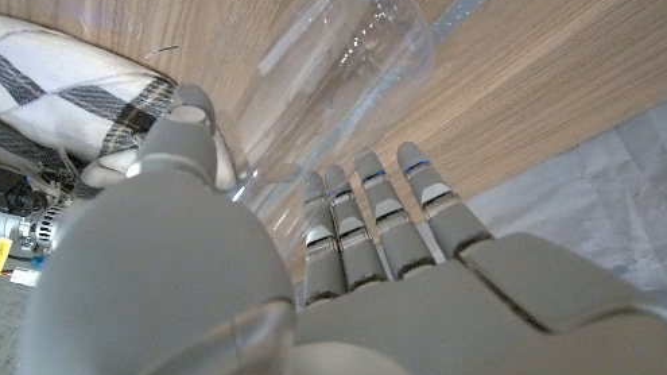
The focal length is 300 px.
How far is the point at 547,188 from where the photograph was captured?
1.342 ft

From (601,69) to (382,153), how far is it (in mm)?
232

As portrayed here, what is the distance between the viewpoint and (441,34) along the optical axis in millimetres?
282

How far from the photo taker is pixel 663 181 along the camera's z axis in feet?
1.050

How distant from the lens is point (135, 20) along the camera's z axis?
26.6 cm

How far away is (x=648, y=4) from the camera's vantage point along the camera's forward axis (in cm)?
26.7

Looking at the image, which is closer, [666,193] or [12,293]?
[666,193]

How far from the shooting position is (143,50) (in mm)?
287

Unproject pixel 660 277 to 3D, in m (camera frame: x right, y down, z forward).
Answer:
(0.316, 0.081, 0.293)

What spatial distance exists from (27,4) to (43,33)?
0.064 feet

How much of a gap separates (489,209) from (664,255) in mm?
190

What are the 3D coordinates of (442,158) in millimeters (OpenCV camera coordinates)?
(148, -35, 416)

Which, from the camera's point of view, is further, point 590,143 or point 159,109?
point 590,143

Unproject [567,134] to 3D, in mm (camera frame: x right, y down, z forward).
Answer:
(290, -59, 384)

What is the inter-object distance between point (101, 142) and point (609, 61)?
0.545 m

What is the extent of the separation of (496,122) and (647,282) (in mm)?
207

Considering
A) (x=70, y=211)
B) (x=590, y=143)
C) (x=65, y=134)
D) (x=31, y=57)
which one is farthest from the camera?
(x=590, y=143)

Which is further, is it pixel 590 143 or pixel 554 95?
pixel 590 143

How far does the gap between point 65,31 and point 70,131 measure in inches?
4.28

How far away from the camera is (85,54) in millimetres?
273

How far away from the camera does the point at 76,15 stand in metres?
0.261

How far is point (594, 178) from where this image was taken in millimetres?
370

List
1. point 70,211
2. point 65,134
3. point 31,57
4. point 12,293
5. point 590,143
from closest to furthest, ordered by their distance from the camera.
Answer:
point 31,57
point 70,211
point 65,134
point 590,143
point 12,293
